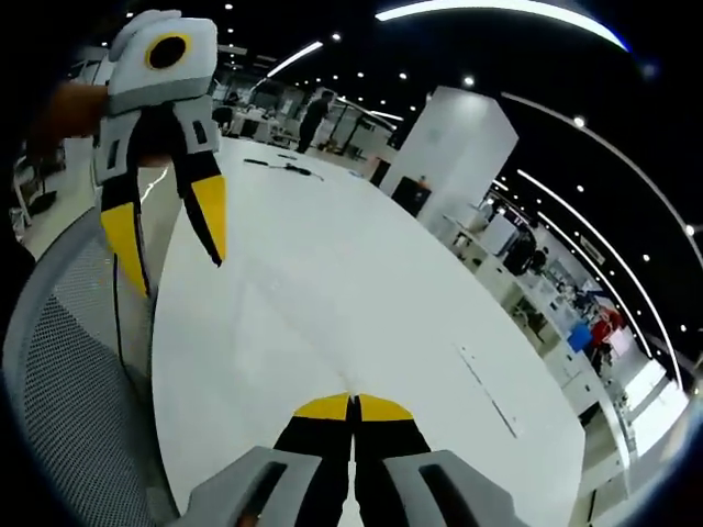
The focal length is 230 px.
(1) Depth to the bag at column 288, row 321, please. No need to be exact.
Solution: 14 in
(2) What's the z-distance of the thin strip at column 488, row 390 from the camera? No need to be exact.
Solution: 17 in
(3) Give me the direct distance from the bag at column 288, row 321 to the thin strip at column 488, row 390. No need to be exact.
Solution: 18 in
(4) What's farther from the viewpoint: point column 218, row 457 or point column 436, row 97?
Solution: point column 436, row 97
